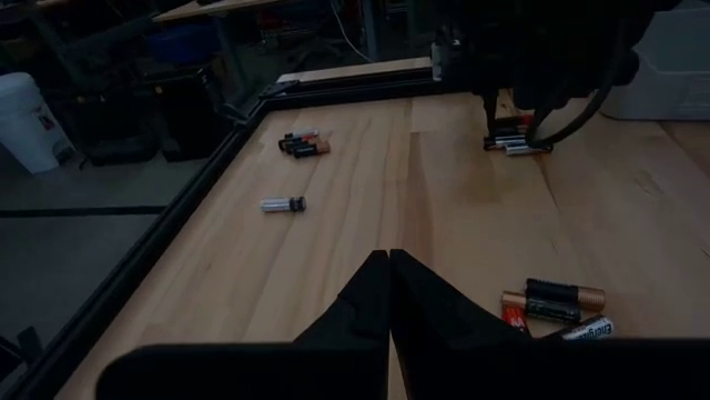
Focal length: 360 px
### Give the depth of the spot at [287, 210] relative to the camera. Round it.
15 inches

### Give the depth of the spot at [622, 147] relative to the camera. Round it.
15 inches

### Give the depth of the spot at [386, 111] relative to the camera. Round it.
21 inches

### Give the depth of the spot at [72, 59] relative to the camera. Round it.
107 inches

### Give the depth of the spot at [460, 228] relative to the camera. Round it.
13 inches

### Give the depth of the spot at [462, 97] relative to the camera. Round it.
21 inches

